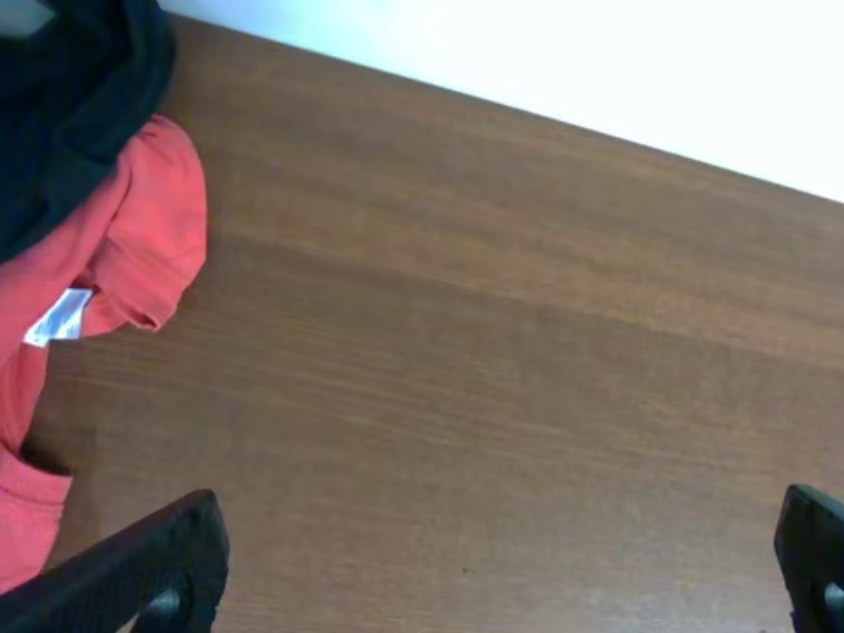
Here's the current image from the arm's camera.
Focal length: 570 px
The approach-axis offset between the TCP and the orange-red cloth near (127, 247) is 227 mm.
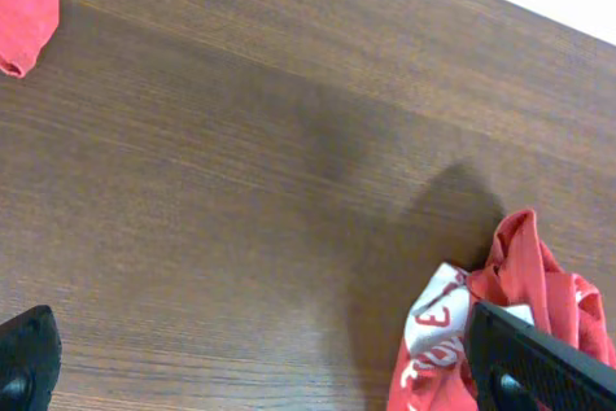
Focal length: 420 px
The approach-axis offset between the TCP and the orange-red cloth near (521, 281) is 190 mm.
